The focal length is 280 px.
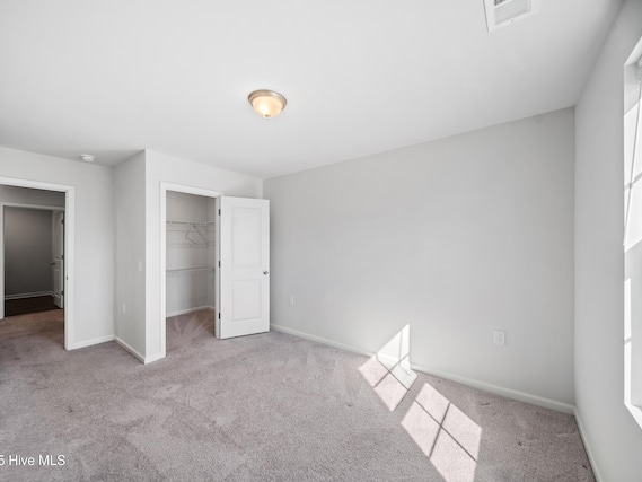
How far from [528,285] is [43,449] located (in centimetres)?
365

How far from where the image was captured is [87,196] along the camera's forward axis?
368cm

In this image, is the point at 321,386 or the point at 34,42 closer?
the point at 34,42

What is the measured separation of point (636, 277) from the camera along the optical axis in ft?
3.92

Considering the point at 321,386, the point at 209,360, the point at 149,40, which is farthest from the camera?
the point at 209,360

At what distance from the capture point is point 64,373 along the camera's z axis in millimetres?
2855

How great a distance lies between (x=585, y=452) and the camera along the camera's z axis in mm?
1746

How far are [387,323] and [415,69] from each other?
2.43 m

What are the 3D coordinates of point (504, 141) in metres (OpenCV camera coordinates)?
(1.59, -0.85, 2.39)

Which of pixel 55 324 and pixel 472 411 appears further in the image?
pixel 55 324

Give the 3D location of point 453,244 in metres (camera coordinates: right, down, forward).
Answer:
(1.27, 0.03, 2.66)

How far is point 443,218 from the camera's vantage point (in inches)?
107

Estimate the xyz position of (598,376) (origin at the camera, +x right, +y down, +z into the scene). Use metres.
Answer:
(1.57, 0.77, 1.56)

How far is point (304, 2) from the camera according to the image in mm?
1226

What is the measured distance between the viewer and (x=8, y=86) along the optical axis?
190 centimetres

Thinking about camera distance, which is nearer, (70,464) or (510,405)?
(70,464)

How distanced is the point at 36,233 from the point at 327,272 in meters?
7.37

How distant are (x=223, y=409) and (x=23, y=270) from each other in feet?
24.3

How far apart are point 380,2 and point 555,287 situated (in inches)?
91.8

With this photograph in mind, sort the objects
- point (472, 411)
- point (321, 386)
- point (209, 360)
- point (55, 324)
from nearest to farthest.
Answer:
point (472, 411) < point (321, 386) < point (209, 360) < point (55, 324)

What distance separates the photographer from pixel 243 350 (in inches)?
136

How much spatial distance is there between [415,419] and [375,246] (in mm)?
1696

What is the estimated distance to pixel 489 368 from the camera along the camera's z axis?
247cm
